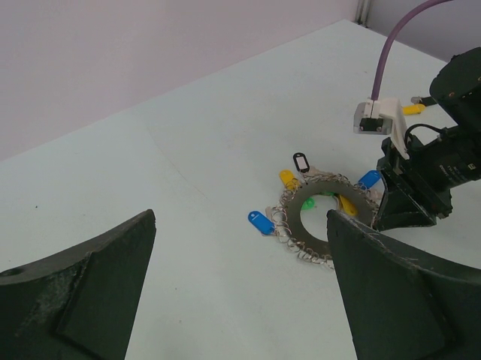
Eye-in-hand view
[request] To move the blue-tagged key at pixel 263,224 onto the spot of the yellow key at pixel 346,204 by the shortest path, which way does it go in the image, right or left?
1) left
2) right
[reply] 2
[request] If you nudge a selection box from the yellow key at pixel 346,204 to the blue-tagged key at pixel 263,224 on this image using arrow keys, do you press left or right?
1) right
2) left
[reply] 2
